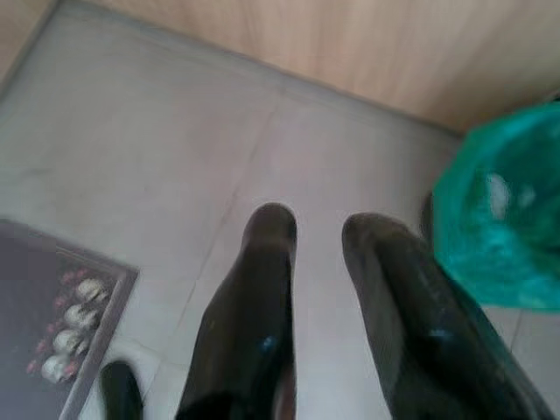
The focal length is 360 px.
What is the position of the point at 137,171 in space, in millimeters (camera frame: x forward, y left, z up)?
(726, 297, 71)

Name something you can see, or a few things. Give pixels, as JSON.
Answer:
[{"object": "green bag", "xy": [502, 219]}, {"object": "grey floor tiles", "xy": [174, 157]}]

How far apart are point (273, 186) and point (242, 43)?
30.1cm

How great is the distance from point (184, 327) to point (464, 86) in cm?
62.9

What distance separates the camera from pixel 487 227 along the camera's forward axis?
44.0 cm

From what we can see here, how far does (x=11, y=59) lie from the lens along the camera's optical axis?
2.586 ft

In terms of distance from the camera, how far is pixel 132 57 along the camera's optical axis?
31.86 inches

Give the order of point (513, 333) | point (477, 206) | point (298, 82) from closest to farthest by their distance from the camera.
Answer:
point (477, 206), point (513, 333), point (298, 82)

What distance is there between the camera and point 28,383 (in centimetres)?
63.2

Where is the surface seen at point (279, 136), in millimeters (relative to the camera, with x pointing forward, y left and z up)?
(696, 2, 137)

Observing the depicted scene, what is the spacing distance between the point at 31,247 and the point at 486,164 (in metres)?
0.808

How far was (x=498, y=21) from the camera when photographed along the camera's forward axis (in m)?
0.419

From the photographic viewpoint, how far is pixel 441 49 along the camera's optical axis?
50.1 centimetres

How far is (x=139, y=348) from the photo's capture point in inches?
24.85

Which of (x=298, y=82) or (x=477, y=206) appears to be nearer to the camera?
(x=477, y=206)

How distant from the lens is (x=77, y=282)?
66.4 centimetres

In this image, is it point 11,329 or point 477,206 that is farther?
point 11,329

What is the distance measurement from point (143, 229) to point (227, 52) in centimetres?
41.1
